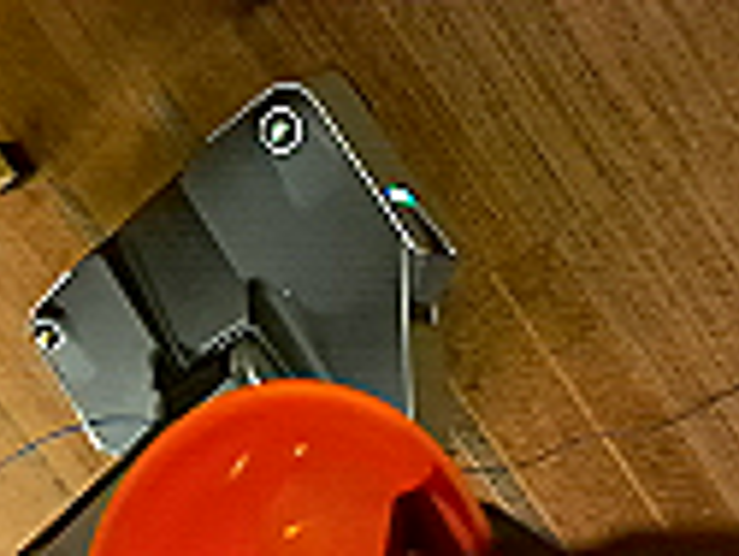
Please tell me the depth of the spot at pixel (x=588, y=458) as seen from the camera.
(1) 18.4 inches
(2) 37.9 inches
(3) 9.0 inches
2
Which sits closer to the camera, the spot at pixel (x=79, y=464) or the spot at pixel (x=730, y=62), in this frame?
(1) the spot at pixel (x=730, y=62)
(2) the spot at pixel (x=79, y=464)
1
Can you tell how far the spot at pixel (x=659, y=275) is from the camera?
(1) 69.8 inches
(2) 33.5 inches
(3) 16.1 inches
2
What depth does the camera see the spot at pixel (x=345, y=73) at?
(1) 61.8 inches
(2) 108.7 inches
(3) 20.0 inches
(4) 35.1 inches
4
